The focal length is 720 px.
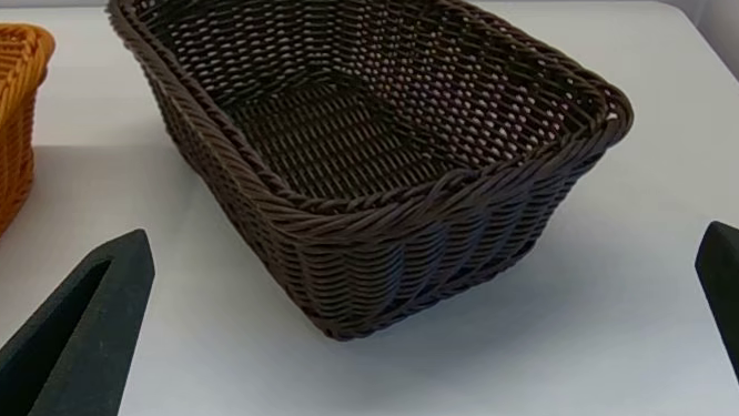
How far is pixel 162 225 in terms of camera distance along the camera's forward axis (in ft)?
1.444

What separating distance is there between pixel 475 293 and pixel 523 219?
54 mm

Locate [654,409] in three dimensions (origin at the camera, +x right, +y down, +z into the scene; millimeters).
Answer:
(130, 93, 322)

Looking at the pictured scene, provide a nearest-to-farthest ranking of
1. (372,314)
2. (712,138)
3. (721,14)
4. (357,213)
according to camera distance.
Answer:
(357,213) < (372,314) < (712,138) < (721,14)

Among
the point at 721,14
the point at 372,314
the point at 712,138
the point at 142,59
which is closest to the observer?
the point at 372,314

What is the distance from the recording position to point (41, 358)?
9.2 cm

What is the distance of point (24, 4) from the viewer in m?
0.733

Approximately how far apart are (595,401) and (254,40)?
0.350 metres

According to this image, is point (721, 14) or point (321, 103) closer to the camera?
point (321, 103)

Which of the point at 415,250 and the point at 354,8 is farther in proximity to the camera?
the point at 354,8

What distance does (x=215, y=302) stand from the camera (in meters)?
0.384

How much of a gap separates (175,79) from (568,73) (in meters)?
0.205

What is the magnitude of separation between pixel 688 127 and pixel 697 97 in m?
0.048

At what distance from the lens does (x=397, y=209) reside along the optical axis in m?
0.300

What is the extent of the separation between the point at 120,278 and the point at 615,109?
300 millimetres

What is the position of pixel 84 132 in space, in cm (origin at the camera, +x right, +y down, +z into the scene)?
(-21.1, -5.5, 53.2)

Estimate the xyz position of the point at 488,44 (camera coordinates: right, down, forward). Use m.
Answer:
(0.069, -0.094, 0.429)

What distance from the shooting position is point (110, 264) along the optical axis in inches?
4.28

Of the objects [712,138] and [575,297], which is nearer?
[575,297]

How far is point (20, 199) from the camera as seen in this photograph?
455 millimetres

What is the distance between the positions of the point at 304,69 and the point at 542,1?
0.955 feet

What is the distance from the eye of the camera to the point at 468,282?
377 mm

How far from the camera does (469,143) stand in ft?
1.501
